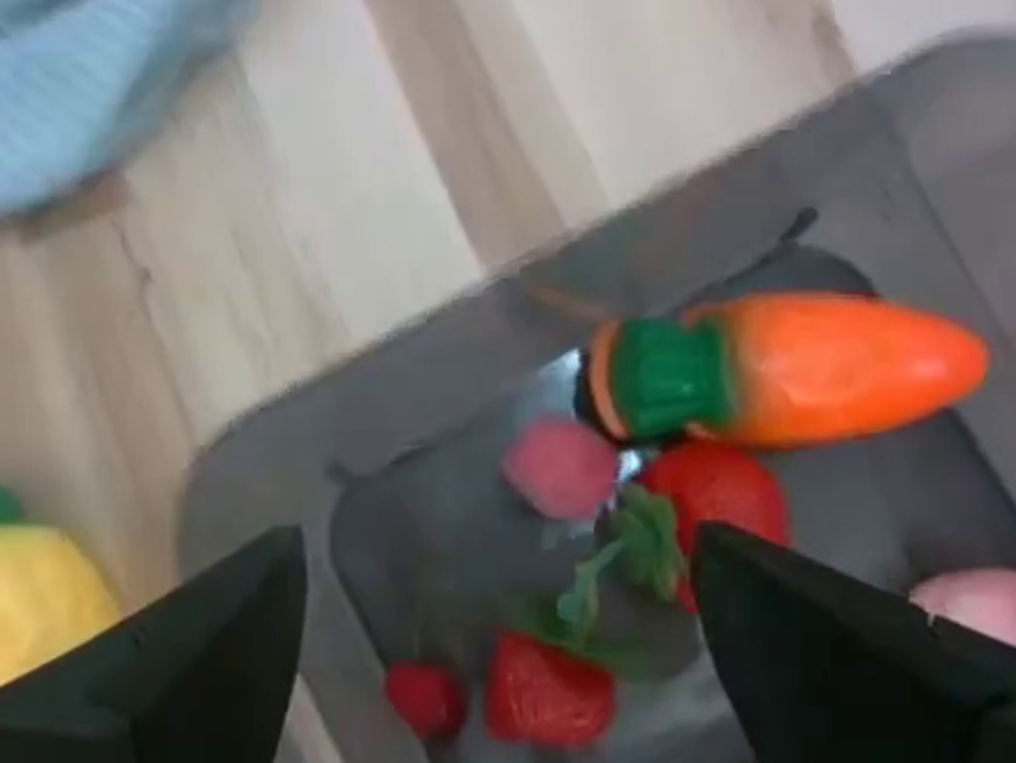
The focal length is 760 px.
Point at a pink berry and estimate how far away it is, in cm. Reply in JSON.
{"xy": [562, 464], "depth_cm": 19.5}
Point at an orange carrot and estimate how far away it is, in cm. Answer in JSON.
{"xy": [775, 372], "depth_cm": 17.9}
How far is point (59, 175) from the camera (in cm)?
23.1
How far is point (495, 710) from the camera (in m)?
0.186
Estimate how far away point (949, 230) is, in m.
0.200
